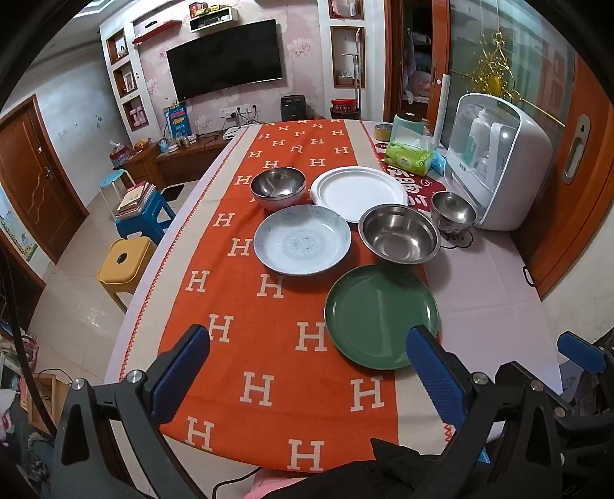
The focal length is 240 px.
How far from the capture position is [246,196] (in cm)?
56.5

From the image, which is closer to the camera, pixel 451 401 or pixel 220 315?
pixel 451 401

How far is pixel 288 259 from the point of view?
1.373ft

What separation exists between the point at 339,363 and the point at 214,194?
1.724ft

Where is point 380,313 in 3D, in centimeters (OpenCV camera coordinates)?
(11.0, 7.9, 33.8)

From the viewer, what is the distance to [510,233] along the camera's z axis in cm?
43.0

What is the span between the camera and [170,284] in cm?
41.0

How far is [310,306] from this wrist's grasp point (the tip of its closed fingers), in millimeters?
236

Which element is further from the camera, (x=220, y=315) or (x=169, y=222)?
(x=169, y=222)

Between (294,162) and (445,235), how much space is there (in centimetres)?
46.3

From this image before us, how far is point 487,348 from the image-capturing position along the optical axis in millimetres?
281

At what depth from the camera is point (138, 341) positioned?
33.0cm

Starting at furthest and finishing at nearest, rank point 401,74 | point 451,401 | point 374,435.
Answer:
point 401,74 > point 374,435 > point 451,401

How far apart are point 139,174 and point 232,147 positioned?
1.825 meters

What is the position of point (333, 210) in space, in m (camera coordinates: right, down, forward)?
(0.057, -0.109, 0.500)

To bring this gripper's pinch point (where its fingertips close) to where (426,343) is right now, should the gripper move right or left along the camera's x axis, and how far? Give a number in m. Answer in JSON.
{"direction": "right", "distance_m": 0.054}

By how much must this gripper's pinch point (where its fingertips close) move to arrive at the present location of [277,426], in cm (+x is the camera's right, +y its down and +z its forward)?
(-3.7, 17.8, 12.0)

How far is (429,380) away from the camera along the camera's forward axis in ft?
0.274

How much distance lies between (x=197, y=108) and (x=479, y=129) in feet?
8.033

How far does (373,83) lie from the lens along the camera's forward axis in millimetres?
1543

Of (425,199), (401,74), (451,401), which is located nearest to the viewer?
(451,401)

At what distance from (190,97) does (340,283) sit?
2.425 meters

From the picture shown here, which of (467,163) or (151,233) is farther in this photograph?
(151,233)

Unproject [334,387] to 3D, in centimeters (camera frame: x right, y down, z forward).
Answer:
(3.6, 16.7, 28.1)

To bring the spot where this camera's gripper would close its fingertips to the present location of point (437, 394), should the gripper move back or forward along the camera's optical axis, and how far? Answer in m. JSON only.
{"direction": "back", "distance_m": 0.056}

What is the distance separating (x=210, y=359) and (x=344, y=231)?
316mm

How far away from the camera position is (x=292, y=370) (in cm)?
30.0
